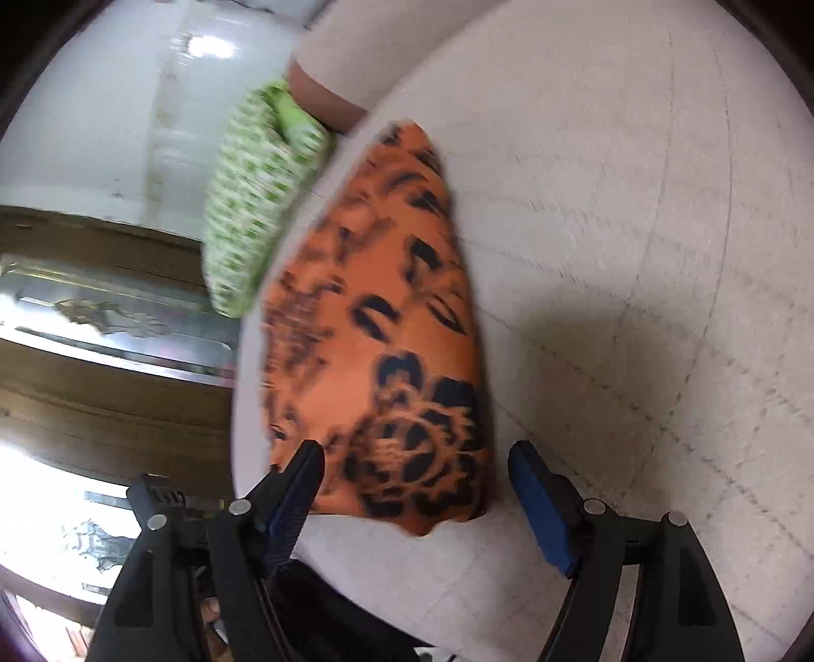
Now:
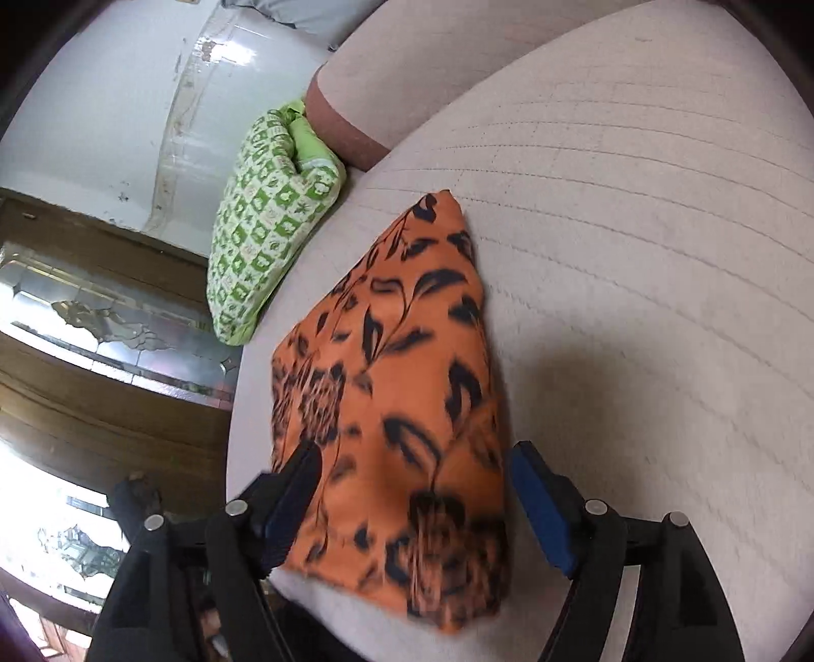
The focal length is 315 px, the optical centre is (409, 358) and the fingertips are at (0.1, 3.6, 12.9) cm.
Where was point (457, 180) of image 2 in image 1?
[429, 118]
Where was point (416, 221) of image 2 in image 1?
[384, 148]
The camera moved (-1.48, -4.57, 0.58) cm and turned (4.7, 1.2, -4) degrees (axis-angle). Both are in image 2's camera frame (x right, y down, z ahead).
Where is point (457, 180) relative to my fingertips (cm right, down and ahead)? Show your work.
Same point in image 1: (429, 118)
Lens distortion: too large to triangulate
Estimated depth ≈ 25.6 cm
Right of the camera ≈ 4.4 cm
Down from the camera ≈ -16.6 cm
From the fingertips = (right, down, depth) - fingertips = (4.4, -16.6, 25.6) - (0.1, 3.6, 12.9) = (4.3, -20.2, 12.7) cm
Would the fingertips close on that exact spot? no
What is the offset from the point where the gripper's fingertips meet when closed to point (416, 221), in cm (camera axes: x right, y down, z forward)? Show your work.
Same point in image 1: (384, 148)
Lens distortion: too large to triangulate
Estimated depth ≈ 21.0 cm
Right of the camera ≈ 0.5 cm
Down from the camera ≈ -9.8 cm
From the fingertips = (right, down, depth) - fingertips = (0.5, -9.8, 21.0) - (0.1, 3.6, 12.9) = (0.4, -13.4, 8.1) cm
Would the fingertips close on that exact spot? no
